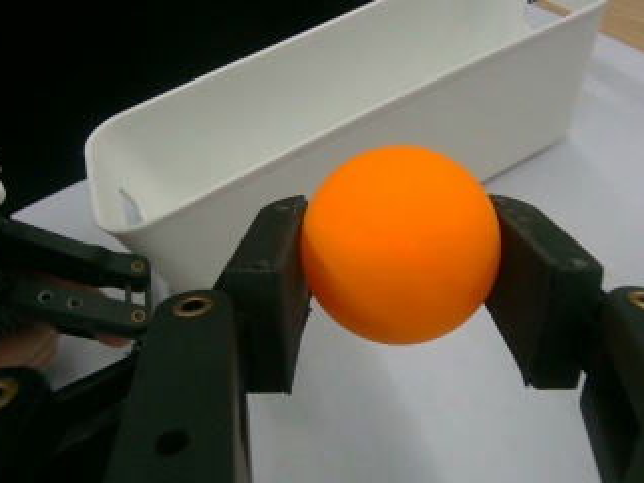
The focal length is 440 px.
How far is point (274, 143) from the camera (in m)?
0.293
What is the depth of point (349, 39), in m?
0.271
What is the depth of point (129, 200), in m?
0.246
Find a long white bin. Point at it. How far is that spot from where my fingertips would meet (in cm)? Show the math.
Where the fingertips would meet: pixel (397, 274), depth ≈ 11.2 cm
Long white bin: pixel (188, 137), depth ≈ 26.4 cm
Forward = object depth − fingertip depth = 26.4 − 11.2 = 15.2 cm
Right of the fingertips ≈ -11.5 cm
Down from the fingertips ≈ -7.2 cm
Distance = √(forward² + right² + down²) = √(15.2² + (-11.5)² + (-7.2)²) = 20.4 cm
